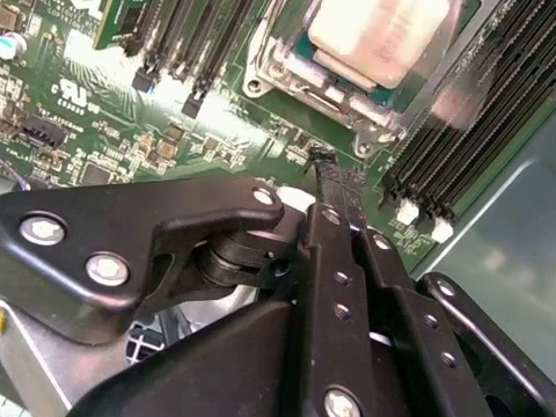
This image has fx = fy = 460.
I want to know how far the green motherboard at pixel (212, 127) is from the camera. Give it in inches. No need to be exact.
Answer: 8 inches
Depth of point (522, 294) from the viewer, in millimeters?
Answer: 173 millimeters
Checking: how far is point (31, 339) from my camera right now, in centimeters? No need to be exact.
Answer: 7 centimeters
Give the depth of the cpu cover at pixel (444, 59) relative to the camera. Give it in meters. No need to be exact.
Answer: 0.19 meters
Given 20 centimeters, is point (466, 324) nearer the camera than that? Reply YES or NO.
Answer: YES
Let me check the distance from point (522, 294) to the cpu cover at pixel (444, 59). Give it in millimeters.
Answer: 98 millimeters
